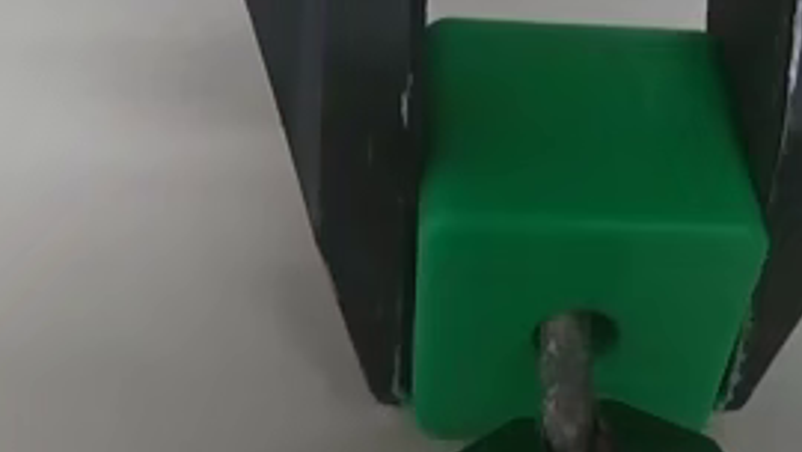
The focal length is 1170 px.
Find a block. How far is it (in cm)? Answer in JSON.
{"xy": [586, 173], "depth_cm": 9.5}
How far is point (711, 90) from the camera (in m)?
0.103
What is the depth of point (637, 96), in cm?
10.1
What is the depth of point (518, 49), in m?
0.105
